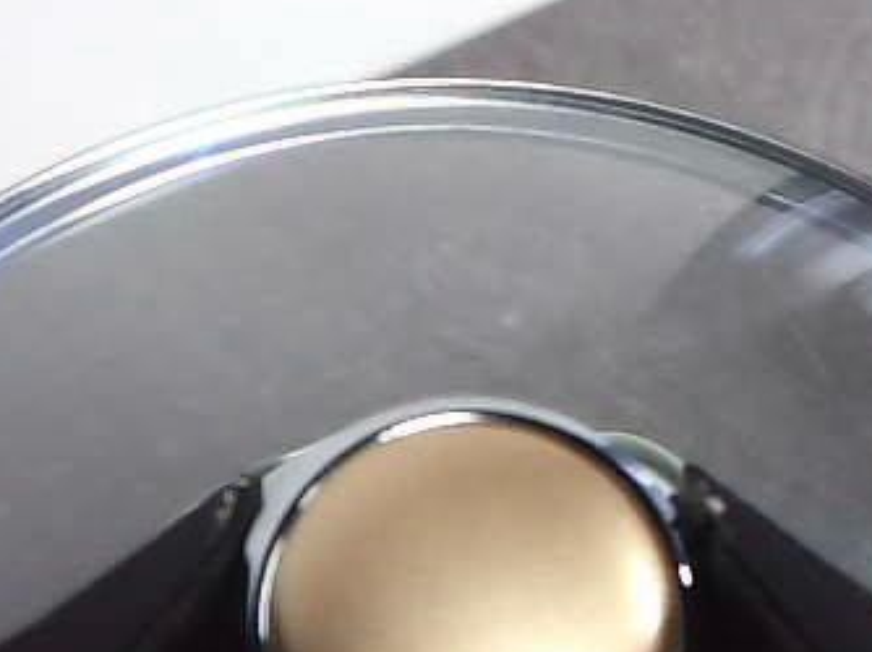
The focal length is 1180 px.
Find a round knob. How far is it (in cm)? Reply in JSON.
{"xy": [476, 595], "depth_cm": 10.1}
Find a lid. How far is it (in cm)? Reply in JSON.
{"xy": [225, 288], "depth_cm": 19.3}
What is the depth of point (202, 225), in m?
0.195
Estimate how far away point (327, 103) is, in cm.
20.2
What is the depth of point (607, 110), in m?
0.203
